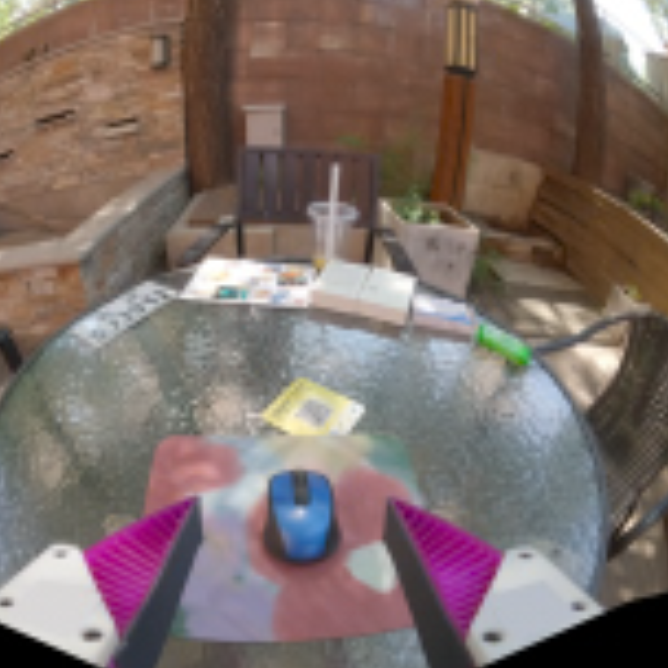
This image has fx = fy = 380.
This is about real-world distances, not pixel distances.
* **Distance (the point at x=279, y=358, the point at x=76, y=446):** 27 centimetres.
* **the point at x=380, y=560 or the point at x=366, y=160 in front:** The point at x=380, y=560.
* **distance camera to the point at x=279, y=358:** 49 centimetres.
